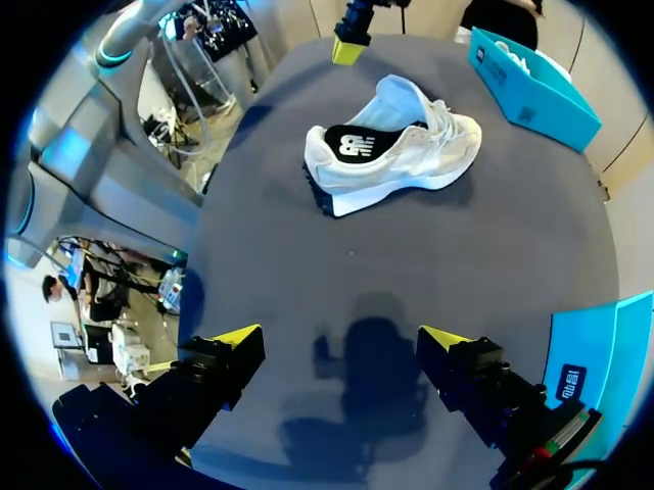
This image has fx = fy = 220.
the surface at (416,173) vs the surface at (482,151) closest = surface at (416,173)
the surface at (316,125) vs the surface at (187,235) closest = surface at (316,125)
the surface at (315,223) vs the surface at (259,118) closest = surface at (315,223)
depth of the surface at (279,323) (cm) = 27.8
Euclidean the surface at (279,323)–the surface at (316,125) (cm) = 36.4
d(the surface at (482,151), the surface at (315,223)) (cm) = 32.5
